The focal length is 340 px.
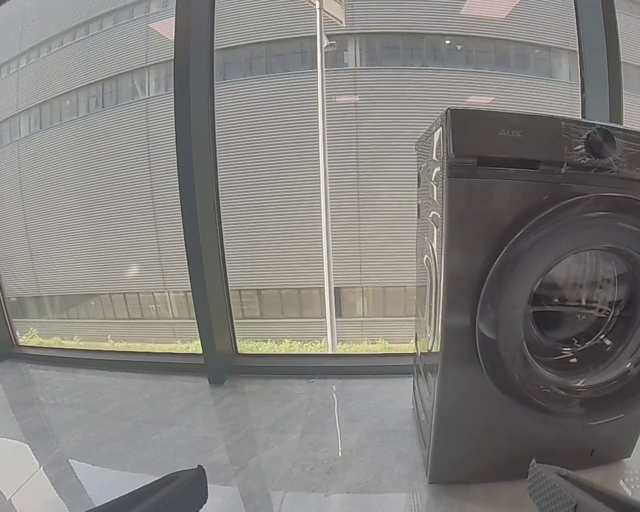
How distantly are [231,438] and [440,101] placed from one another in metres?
1.302

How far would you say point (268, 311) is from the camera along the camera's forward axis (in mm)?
1349

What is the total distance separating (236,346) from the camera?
139.7cm

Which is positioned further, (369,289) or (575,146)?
(369,289)

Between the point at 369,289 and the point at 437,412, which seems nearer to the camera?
the point at 437,412

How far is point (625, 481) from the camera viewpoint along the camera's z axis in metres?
0.542

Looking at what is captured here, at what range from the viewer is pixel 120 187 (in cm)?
132.8

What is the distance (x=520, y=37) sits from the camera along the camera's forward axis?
102.2cm

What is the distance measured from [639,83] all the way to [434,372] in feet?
4.447

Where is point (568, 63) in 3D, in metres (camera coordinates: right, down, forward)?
(0.898, -0.756, 1.010)

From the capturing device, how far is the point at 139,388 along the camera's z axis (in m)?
1.261

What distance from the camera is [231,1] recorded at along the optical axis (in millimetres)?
1144

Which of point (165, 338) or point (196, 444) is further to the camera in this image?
point (165, 338)

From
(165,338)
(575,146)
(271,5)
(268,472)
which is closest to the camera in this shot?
(575,146)

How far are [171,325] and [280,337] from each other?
49.1cm

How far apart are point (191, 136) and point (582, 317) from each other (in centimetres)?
122.8

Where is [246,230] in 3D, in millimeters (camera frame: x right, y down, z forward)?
(-277, -98, 1298)

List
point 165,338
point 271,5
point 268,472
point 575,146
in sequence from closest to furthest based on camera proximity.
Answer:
point 575,146, point 268,472, point 271,5, point 165,338

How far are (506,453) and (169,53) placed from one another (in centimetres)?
168.2

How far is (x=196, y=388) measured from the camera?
1.245 m

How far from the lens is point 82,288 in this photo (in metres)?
1.457

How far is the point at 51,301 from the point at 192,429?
1.137 m

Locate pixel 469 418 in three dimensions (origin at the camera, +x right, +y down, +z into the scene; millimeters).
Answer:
(311, 339, 625)
